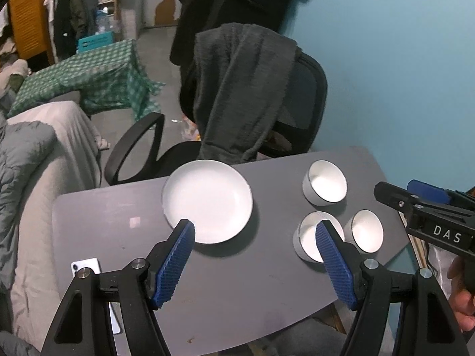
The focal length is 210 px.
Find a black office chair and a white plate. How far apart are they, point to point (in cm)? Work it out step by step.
Black office chair: at (309, 95), depth ≈ 52.5 cm
White plate: at (208, 201), depth ≈ 39.4 cm
Offset in the image plane ≈ 35.6 cm
Depth offset = 52.5 - 39.4 = 13.1 cm
Total distance = √(offset in the image plane² + depth offset²) = √(35.6² + 13.1²) = 37.9 cm
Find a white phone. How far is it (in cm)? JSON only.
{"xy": [89, 262], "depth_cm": 26.5}
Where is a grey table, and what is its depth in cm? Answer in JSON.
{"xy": [222, 277], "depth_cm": 33.8}
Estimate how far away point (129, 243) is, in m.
0.32
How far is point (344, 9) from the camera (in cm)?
53.7
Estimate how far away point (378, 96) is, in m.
0.55
